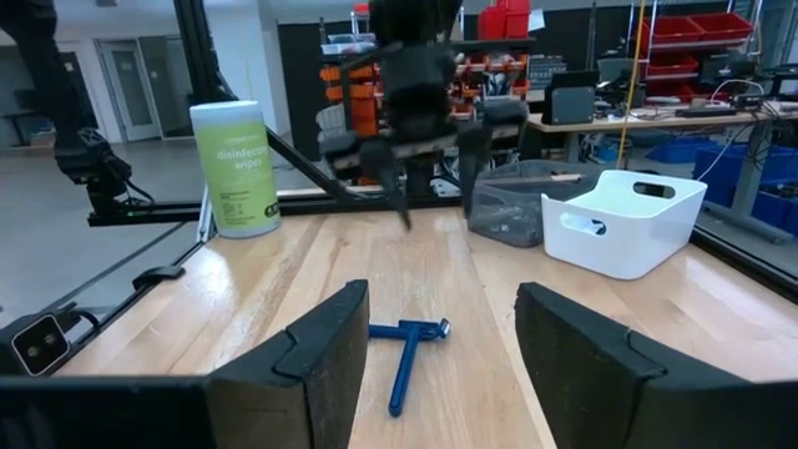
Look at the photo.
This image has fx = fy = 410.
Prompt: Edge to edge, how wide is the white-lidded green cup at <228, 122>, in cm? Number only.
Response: 10

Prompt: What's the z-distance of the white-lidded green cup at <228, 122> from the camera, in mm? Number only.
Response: 589

